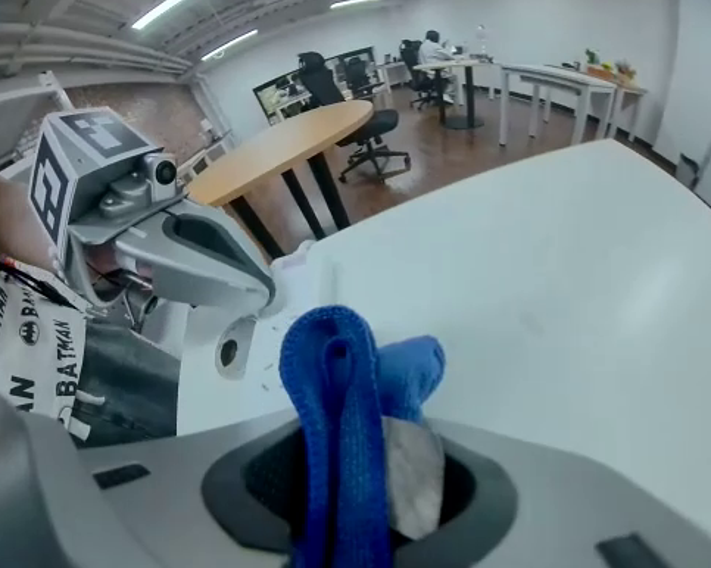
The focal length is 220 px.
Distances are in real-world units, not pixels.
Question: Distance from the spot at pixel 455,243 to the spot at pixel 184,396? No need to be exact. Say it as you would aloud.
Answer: twenty-nine centimetres

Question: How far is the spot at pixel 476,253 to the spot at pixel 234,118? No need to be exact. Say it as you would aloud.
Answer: five hundred sixty-eight centimetres

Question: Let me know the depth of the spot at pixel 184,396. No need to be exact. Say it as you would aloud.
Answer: seventeen centimetres

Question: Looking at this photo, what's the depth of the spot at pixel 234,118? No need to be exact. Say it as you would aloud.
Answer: three hundred seventy-nine centimetres

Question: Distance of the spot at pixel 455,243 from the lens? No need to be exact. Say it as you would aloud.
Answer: nineteen centimetres

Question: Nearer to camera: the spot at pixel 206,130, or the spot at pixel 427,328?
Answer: the spot at pixel 427,328

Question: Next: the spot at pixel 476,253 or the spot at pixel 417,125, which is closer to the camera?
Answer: the spot at pixel 476,253

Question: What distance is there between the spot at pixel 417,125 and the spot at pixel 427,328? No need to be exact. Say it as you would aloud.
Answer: three hundred twenty-six centimetres

